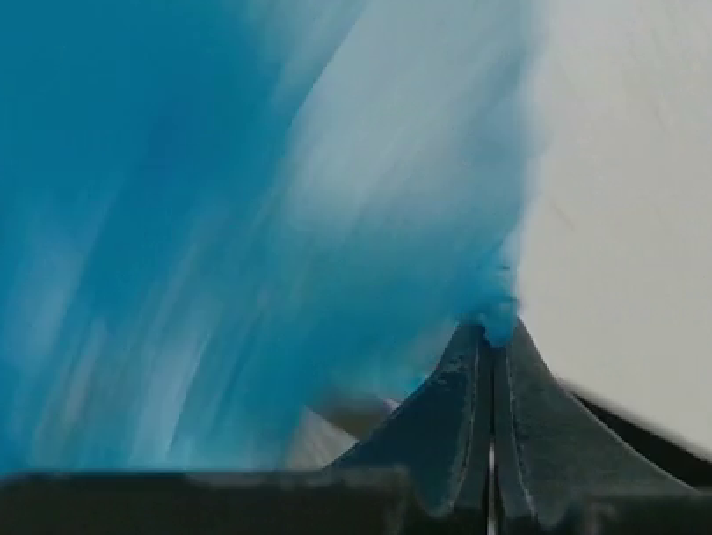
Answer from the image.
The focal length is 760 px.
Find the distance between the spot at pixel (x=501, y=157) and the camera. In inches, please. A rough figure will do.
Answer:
9
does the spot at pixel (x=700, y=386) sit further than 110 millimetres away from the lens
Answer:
yes
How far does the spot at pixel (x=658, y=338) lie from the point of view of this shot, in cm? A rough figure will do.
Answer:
25
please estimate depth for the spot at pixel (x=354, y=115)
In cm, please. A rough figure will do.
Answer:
23
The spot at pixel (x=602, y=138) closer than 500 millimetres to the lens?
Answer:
yes
